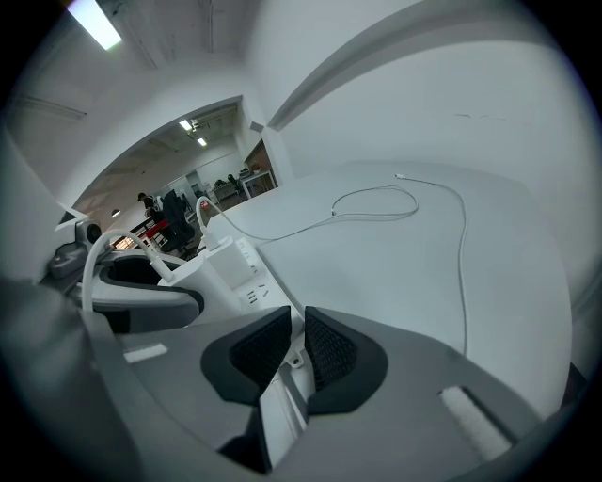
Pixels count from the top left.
In terms of distance to the camera, between point x=213, y=184 and point x=406, y=135 the larger belongs to point x=213, y=184.
Along the camera's viewing axis, point x=170, y=240 is six feet out.
From the lens, point x=211, y=140 is about fourteen feet away.
Between point x=286, y=158 and point x=384, y=232, the one lying at greater depth is point x=286, y=158.
The depth of point x=400, y=187 is one foot.
